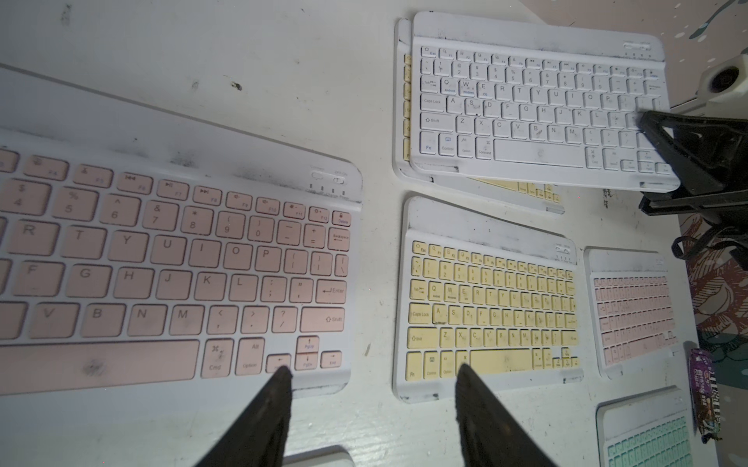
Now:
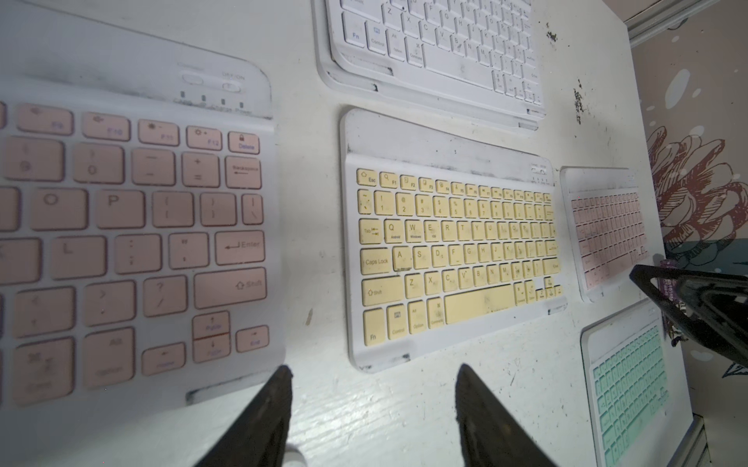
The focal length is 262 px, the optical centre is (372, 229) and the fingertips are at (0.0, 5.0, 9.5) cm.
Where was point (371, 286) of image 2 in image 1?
[414, 333]
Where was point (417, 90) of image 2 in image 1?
[463, 181]
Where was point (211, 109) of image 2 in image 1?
[325, 195]
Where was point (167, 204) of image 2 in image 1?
[294, 258]
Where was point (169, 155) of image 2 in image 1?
[298, 225]
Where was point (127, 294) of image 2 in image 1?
[265, 316]
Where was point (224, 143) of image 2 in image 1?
[330, 218]
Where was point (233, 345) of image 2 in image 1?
[318, 362]
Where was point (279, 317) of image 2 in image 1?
[348, 347]
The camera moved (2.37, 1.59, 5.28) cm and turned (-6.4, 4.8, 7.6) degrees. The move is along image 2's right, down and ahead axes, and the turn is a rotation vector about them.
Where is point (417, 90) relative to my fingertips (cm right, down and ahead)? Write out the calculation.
Match in image 1: (463, 181)
Lens distortion: small, but non-square pixels can throw off triangulation
Depth ≈ 18.9 cm
Right of the camera ≈ 3.3 cm
Down from the camera ≈ -9.4 cm
Offset = (right, down, depth) − fingertips = (3.3, -9.4, 18.9) − (0.0, 5.0, 9.5) = (3.3, -14.4, 9.4) cm
Would the fingertips close on that exact spot? no
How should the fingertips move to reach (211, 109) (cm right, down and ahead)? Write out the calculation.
Match in image 1: (325, 195)
Lens distortion: small
Without the rotation = (325, 195) rotated by (6.4, -4.8, -7.6) degrees = (295, 172)
Parallax in x = 295 − 211 = 84 px
Pixels from centre = 295 − 372 = -77 px
Depth = (focal length × move right − pixels from centre × move ahead) ÷ parallax = (262 × 2.37 − (-77) × 5.28) ÷ 84 = (620.94 − (-406.56)) ÷ 84 = 1027.5 ÷ 84 = 12.2 cm
Right of the camera ≈ -7.5 cm
Down from the camera ≈ -5.3 cm
Offset = (right, down, depth) − fingertips = (-7.5, -5.3, 12.2) − (0.0, 5.0, 9.5) = (-7.5, -10.3, 2.7) cm
Would the fingertips close on that exact spot? no
